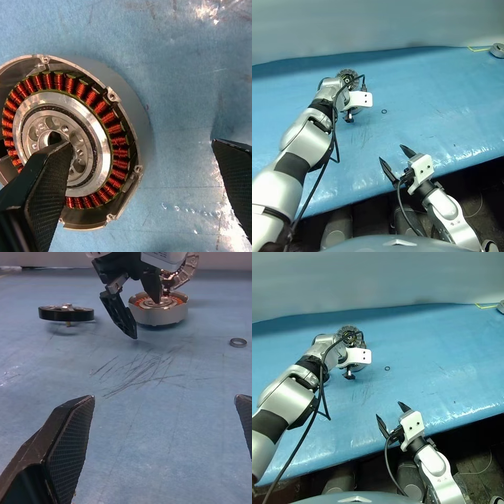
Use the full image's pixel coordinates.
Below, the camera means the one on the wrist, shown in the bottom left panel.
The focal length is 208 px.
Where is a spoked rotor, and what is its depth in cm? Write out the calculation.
Position in the image: (66, 313)
Opposite edges: (40, 317), (94, 312)
Span in the image = sqrt((94 - 40)**2 + (317 - 312)**2) = 54 px
True span ~ 8.4 cm
Distance = focal length * true span / span in the image = 208 * 8.4 / 54 = 32.4 cm
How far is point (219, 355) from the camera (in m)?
0.266
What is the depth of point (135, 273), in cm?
25.2
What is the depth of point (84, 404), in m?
0.091
